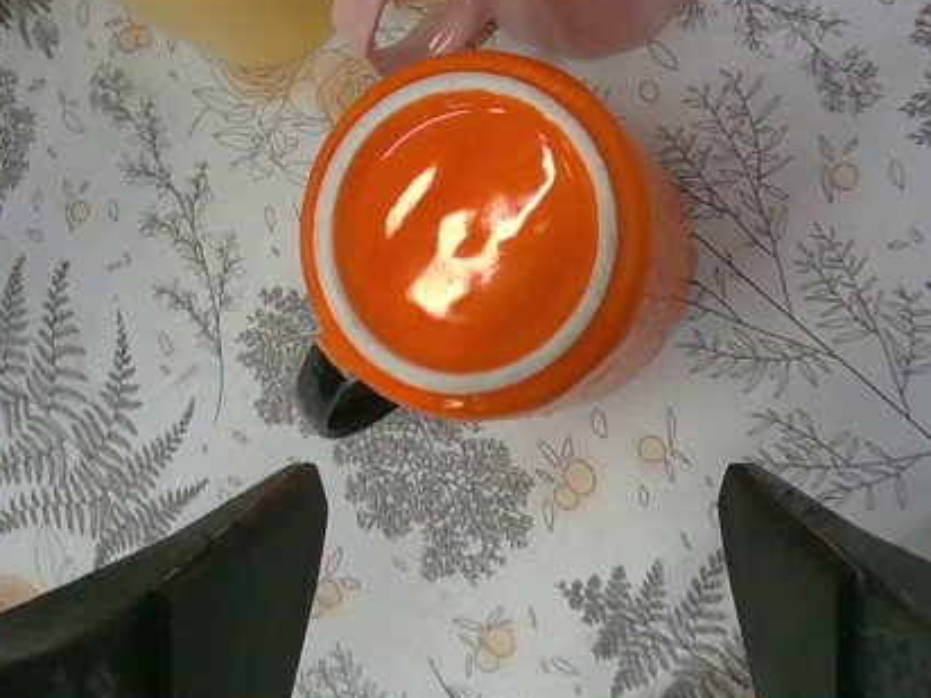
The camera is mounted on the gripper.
If you swept your eyes up from the bottom edge of the picture, which of the black handle or the orange mug would you come to first?
Answer: the black handle
Reading the photo row by row from the top, which of the orange mug or the black handle would you reach first?
Answer: the orange mug
To get the black handle sliding away from the orange mug, which side of it do I hit, right or left, camera view?
Answer: right
After rotating the frame by 180°, which direction from the orange mug, right or left, would you look to find the black handle?
Answer: right
